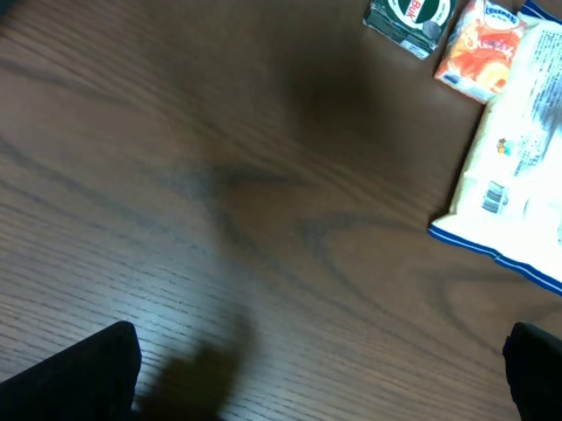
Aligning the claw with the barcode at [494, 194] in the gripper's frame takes 14 centimetres to the right and 5 centimetres down.
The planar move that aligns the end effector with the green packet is 7 centimetres to the right and 8 centimetres up.
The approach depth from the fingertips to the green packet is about 25 centimetres.
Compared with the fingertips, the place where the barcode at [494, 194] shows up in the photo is higher.
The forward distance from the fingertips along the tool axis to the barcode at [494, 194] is 20 centimetres.
